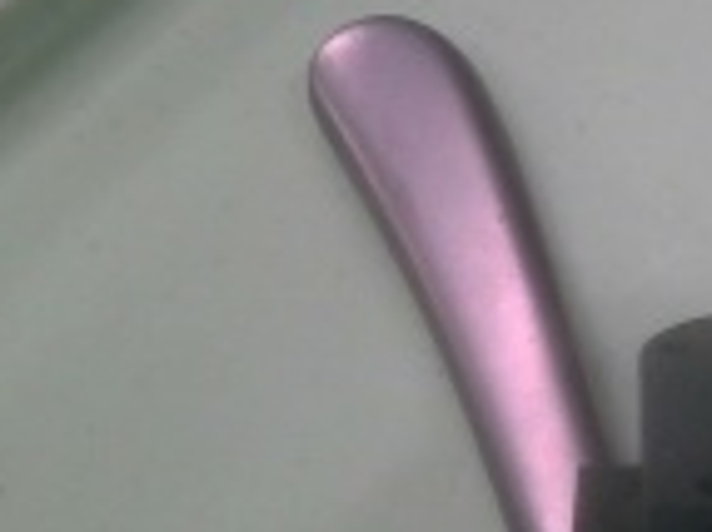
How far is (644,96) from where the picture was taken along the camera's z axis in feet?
0.42

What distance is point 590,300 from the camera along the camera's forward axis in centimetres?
12.0

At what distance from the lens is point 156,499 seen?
122mm

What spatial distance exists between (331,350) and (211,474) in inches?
0.72

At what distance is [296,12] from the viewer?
14.0 centimetres

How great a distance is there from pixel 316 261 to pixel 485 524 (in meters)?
0.04

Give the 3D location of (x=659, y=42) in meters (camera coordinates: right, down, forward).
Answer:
(0.037, -0.028, 0.130)

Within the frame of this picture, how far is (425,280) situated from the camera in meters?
0.12

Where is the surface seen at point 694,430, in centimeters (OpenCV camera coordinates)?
(2.5, 1.2, 7.8)

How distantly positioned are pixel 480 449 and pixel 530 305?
0.02m

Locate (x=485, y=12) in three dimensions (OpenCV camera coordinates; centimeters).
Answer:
(1.6, -3.1, 13.6)

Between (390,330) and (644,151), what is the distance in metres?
0.04

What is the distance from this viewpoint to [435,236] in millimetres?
125

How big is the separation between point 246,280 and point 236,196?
11mm

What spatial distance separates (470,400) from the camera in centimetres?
11.8

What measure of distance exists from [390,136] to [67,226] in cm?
3.8

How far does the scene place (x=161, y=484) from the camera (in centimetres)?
12.3

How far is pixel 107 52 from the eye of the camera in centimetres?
14.2
